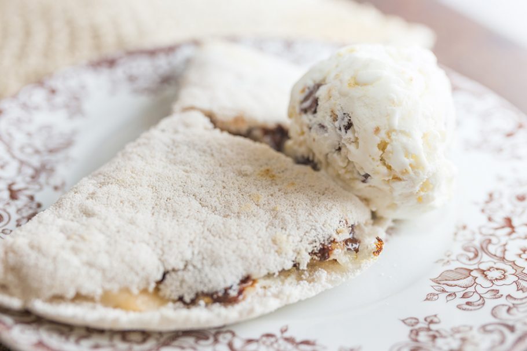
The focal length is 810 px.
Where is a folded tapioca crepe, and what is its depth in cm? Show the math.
Location: (240, 90)
Edges: (187, 68), (286, 110)
Apparent size = sqrt((286 - 187)**2 + (110 - 68)**2) = 108 px
Real size ~ 4.1 cm
Depth = focal length * real size / apparent size = 810 * 4.1 / 108 = 30.7 cm
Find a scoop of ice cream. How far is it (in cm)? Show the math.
Location: (377, 126)
Edges: (318, 64), (447, 199)
Apparent size = sqrt((447 - 318)**2 + (199 - 64)**2) = 187 px
Real size ~ 5.7 cm
Depth = focal length * real size / apparent size = 810 * 5.7 / 187 = 24.7 cm
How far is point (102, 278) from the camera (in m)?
0.218
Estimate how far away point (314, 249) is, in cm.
23.4
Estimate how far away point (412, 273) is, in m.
0.246
